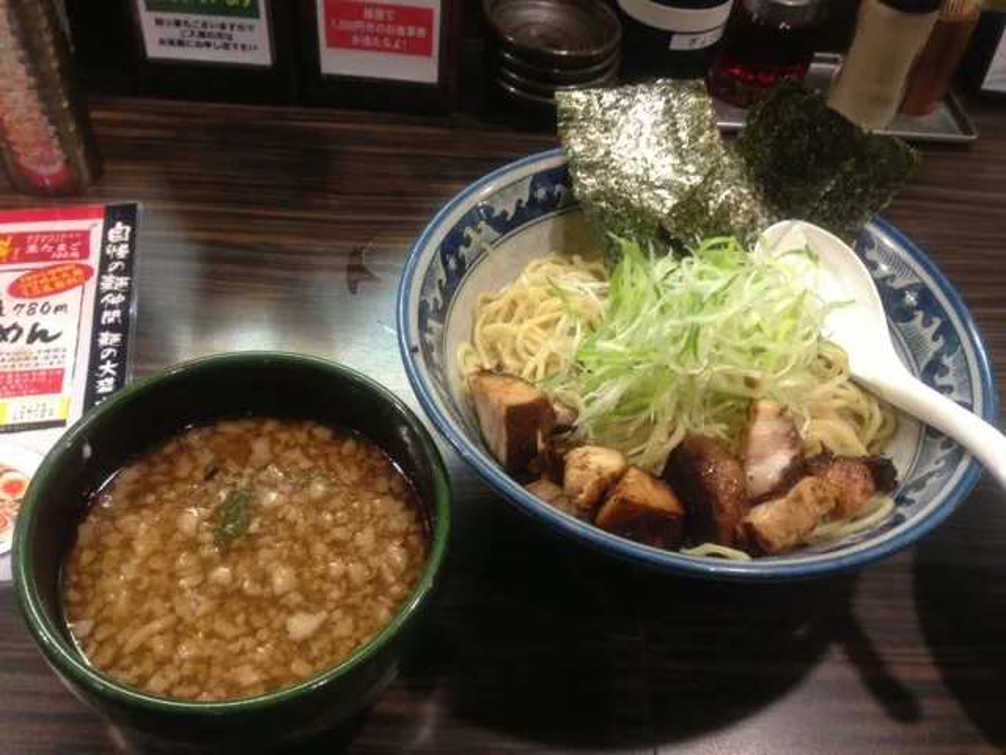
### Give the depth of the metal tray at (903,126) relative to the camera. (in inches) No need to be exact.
The camera is 27 in from the metal tray at (903,126).

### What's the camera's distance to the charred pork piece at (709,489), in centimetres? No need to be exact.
Roughly 44 cm.

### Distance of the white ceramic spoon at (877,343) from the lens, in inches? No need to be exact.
Estimated at 19 in.

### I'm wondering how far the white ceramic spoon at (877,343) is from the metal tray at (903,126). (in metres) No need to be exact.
Around 0.24 m, point to point.

